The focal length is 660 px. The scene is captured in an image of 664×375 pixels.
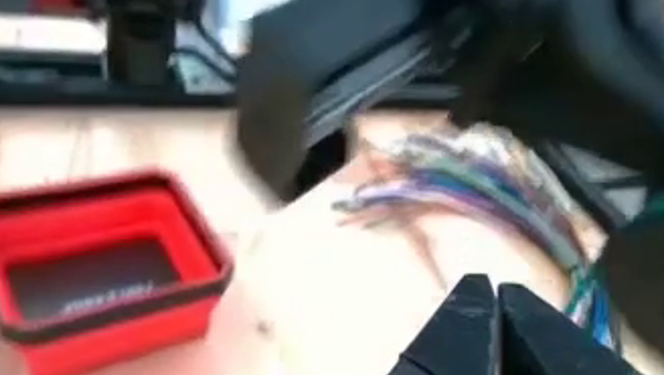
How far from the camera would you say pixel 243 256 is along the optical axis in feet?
1.540

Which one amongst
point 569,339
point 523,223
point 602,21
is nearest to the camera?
point 569,339

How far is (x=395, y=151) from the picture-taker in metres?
0.616

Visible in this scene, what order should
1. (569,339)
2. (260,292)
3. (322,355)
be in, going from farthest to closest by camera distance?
(260,292)
(322,355)
(569,339)

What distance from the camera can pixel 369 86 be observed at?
0.140 m

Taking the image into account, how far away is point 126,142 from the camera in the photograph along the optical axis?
22.07 inches

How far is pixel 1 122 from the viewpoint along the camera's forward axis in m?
0.556

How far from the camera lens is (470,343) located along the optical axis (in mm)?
77

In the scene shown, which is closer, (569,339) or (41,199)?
(569,339)

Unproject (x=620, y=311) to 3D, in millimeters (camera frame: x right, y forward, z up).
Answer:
(81, 173, -35)

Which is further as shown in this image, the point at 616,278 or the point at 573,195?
the point at 573,195

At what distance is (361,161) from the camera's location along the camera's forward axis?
0.596 metres

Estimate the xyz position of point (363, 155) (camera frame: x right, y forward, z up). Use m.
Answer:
(0.031, 0.603, 0.030)

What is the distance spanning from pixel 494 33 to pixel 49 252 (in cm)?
35.0

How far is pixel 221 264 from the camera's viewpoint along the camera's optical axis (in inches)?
15.05

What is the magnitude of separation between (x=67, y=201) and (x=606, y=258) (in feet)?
1.125

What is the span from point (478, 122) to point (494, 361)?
0.383 ft

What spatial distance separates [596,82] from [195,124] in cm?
47.8

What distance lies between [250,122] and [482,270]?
379mm

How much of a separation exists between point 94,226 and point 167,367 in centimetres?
10.8

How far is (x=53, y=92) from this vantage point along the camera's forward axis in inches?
22.77

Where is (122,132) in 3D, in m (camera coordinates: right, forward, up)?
(-0.169, 0.573, 0.045)
